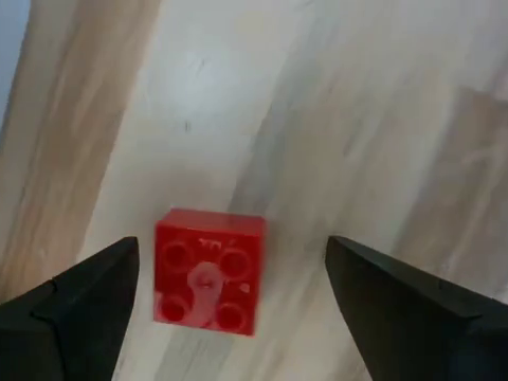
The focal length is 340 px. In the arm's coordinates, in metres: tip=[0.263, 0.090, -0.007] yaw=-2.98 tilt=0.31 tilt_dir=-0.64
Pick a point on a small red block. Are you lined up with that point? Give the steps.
Small red block: pixel (210, 271)
Spot straight below the gripper: (238, 253)
Gap right in the image ≈ -0.005 m
Gap up in the image ≈ -0.001 m
Image right, in the arm's axes = (cos(yaw), sin(yaw)) = (cos(-2.98), sin(-2.98)) = (-0.987, -0.161)
Image up, in the arm's axes = (-sin(yaw), cos(yaw)) = (0.161, -0.987)
Move = gap right · image right + gap up · image up = -0.005 · (-0.987, -0.161) + (-0.001) · (0.161, -0.987) = (0.005, 0.002) m
New position = tip + move = (0.263, 0.090) + (0.005, 0.002) = (0.268, 0.092) m
Distance to move = √(0.005² + 0.002²) = 0.005 m
Lined up (within 0.02 m)? 0.005 < 0.02, so yes
